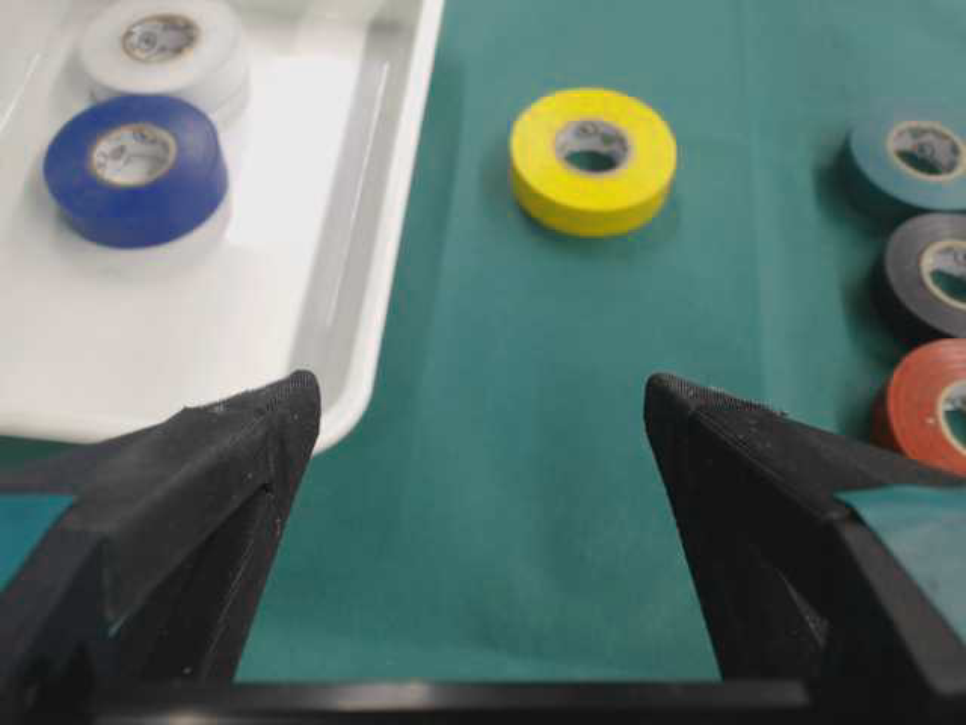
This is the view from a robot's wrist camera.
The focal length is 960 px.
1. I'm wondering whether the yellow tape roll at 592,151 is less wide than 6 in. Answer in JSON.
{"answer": true}
